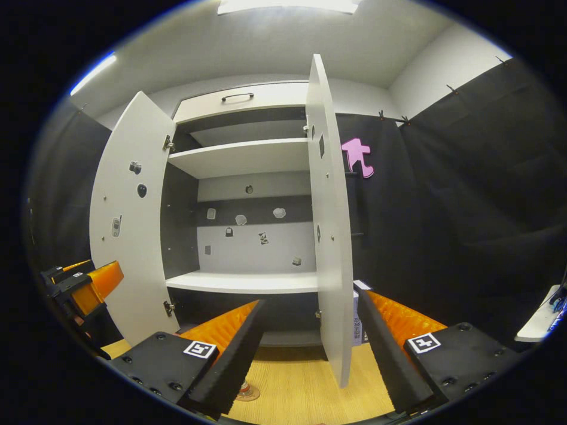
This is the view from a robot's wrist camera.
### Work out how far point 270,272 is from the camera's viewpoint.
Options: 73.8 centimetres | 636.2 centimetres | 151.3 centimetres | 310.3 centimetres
73.8 centimetres

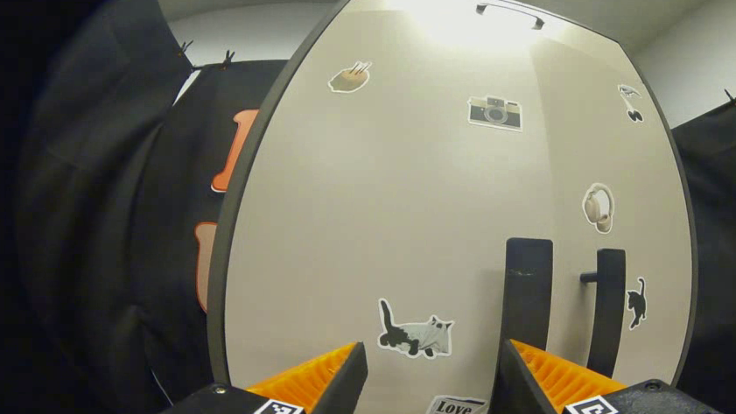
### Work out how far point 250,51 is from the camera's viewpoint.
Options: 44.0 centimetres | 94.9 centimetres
94.9 centimetres

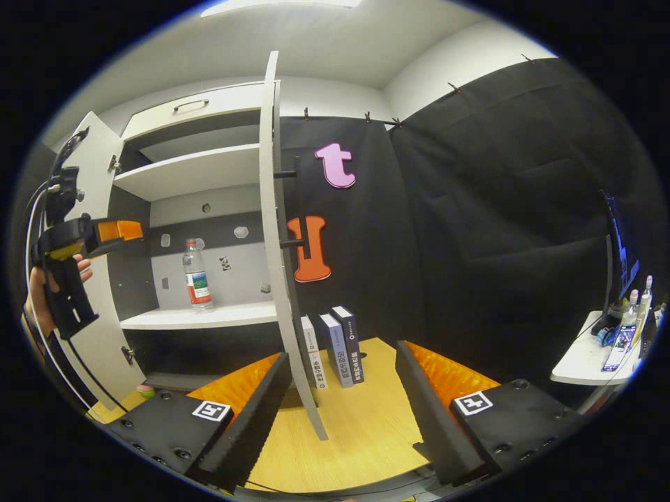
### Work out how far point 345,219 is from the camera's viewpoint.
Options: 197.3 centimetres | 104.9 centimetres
104.9 centimetres

